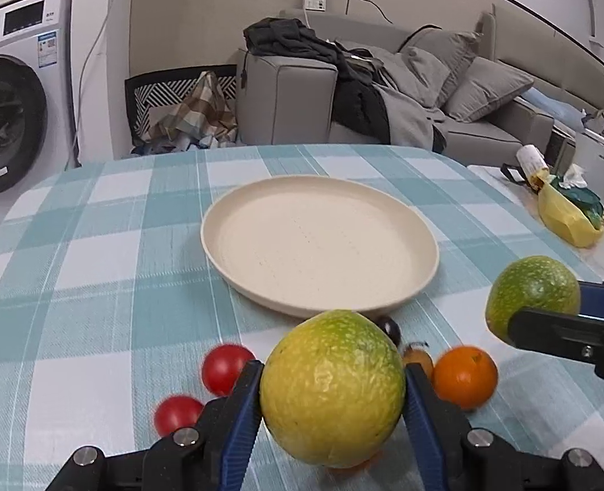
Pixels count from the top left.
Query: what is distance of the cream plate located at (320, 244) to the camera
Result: Looks like 12.0 inches.
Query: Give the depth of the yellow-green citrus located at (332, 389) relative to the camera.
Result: It's roughly 3.4 inches from the lens.
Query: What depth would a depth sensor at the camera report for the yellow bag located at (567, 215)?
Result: The camera is 21.2 inches from the yellow bag located at (567, 215).
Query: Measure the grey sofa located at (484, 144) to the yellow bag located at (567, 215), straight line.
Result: Looks like 32.6 inches.
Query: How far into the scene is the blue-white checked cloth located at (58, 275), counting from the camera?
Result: 9.8 inches or so.
